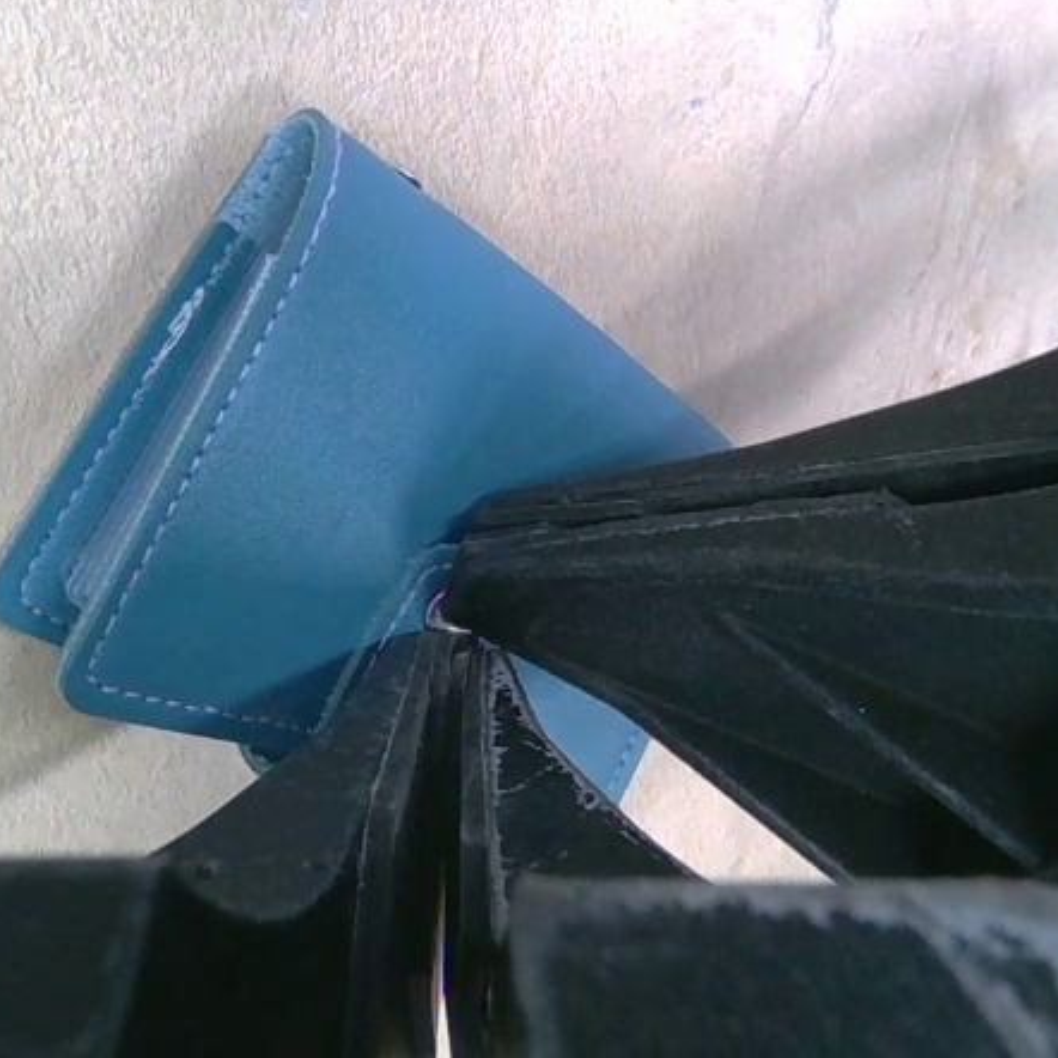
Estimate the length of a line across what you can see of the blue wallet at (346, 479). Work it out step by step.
Actual size ≈ 7.6 cm
Endpoints: (154, 723), (516, 265)
Size in the image = √((516 − 154)² + (723 − 265)²) = 584 px
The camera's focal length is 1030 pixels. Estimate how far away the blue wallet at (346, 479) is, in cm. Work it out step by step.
Depth = focal length × actual size / size in the image = 1030 × 7.6 / 584 = 13.4 cm
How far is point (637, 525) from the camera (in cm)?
13.3
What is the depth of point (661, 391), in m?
0.168
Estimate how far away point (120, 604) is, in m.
0.120
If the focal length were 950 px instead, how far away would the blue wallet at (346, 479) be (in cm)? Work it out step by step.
Depth = focal length × actual size / size in the image = 950 × 7.6 / 584 = 12.4 cm
